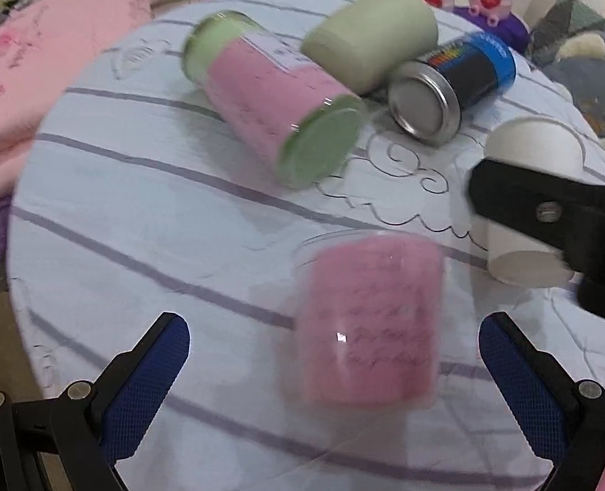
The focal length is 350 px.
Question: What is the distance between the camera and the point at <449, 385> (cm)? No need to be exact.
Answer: 16cm

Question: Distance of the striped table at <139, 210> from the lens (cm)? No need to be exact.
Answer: 20cm

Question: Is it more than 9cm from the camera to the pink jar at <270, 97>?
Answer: Yep

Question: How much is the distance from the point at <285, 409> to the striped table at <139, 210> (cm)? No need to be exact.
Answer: 14cm

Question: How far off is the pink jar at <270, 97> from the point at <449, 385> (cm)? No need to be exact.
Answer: 18cm

